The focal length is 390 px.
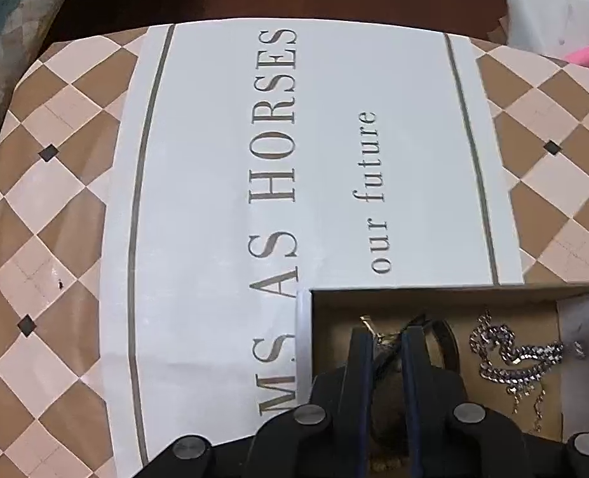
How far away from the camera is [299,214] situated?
233 millimetres

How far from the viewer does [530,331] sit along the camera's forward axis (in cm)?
21.2

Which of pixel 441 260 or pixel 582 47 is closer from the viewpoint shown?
pixel 441 260

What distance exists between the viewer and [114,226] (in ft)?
0.753

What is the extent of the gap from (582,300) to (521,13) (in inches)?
29.27

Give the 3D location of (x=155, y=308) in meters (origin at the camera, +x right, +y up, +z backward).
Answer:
(-0.083, -0.040, -0.217)

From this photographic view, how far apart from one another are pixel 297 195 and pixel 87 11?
106.0cm

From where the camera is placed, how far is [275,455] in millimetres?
65

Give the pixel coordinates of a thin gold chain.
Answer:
(374, 329)

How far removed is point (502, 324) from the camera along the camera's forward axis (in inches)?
8.35

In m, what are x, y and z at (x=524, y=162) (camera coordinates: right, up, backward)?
(0.167, 0.057, -0.246)

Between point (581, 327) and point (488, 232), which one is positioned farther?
point (488, 232)

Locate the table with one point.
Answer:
(317, 161)

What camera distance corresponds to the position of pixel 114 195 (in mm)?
235

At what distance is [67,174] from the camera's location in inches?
9.38

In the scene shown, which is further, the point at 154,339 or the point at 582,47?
the point at 582,47

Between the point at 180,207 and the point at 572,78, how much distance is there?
0.351m

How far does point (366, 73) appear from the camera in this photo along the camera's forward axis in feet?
0.859

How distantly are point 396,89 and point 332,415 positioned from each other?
241 millimetres
